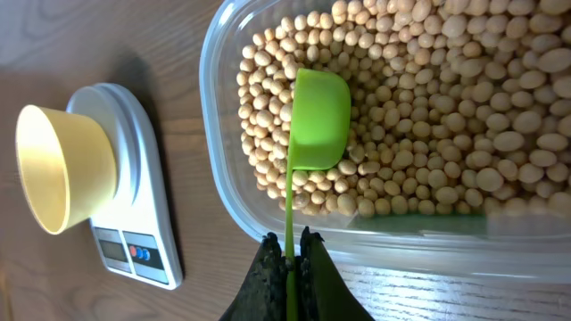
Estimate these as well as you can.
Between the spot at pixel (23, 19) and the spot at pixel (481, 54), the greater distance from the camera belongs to the spot at pixel (23, 19).
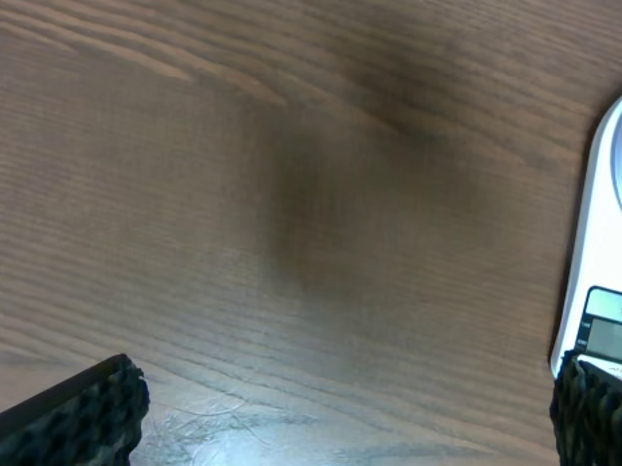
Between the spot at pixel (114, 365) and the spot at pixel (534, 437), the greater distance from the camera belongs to the spot at pixel (534, 437).
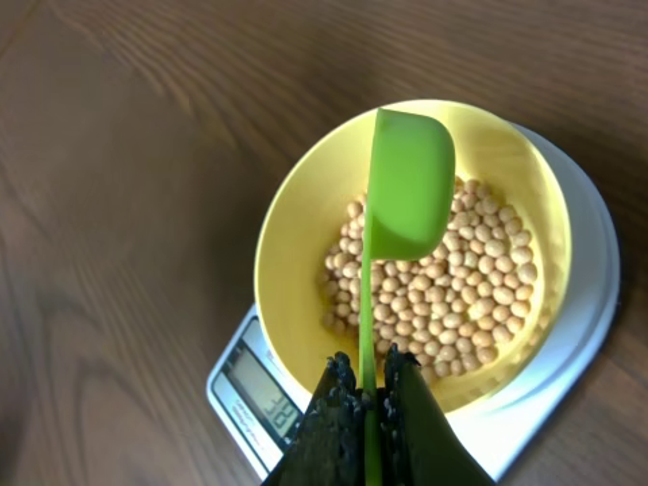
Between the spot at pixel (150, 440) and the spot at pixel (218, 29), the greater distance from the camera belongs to the spot at pixel (218, 29).
